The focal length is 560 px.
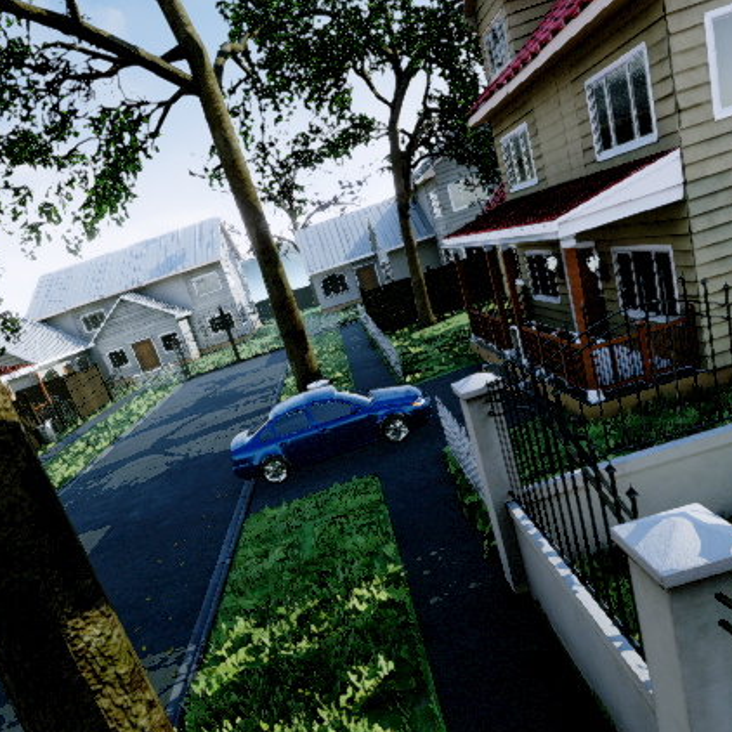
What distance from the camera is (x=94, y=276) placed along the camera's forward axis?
4312cm

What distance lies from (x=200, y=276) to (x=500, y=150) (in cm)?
3017

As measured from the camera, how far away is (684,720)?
2.54 meters

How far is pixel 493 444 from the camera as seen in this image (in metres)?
5.71

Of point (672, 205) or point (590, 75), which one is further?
point (590, 75)

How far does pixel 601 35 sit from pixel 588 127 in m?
1.54

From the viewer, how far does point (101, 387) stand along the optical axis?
32560mm

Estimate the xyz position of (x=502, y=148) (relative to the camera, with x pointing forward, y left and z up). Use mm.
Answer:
(15958, -3609, 5735)

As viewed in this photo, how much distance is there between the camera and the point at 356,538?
27.1ft

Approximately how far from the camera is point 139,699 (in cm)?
232

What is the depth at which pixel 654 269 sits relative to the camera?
10362 millimetres

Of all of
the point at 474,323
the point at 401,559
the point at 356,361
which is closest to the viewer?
the point at 401,559

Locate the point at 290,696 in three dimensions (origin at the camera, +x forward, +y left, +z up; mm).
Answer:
(5326, 784, -3414)

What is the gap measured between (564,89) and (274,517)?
10.1 m

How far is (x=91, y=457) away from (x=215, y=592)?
1465cm

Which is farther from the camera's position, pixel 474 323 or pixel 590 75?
pixel 474 323

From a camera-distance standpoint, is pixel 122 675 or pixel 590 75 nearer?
pixel 122 675

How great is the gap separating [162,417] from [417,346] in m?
11.7

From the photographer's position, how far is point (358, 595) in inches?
263

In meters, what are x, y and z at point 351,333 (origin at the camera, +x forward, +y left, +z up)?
(30.04, 0.88, 1.53)

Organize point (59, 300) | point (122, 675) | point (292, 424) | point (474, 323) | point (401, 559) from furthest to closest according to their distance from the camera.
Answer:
1. point (59, 300)
2. point (474, 323)
3. point (292, 424)
4. point (401, 559)
5. point (122, 675)

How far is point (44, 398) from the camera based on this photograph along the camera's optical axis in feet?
108

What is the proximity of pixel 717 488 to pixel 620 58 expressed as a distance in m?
7.22
